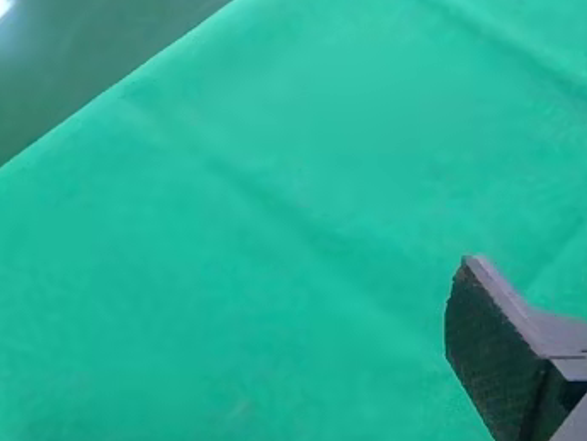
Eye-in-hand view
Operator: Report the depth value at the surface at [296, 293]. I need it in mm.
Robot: Approximately 499 mm.
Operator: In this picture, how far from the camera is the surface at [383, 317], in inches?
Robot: Maybe 20 in.
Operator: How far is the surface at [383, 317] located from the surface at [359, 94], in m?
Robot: Best guess: 0.18 m.
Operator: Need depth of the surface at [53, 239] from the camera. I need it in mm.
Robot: Close to 480 mm.
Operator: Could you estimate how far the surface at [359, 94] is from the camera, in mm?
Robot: Somewhere near 577 mm.
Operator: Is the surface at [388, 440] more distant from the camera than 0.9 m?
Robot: No.
